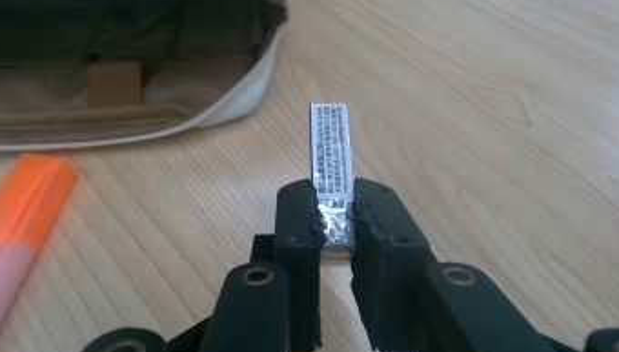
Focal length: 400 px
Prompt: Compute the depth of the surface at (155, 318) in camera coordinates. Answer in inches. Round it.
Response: It's roughly 6 in from the lens.

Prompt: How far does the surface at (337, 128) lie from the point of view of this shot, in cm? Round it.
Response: I'd say 11 cm.

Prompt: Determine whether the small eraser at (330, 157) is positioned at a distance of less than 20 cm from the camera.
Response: yes

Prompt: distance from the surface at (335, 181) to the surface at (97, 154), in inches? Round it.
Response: I get 5 in.

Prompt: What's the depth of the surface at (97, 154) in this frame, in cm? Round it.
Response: Roughly 18 cm from the viewpoint.

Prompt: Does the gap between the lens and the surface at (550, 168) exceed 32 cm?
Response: no

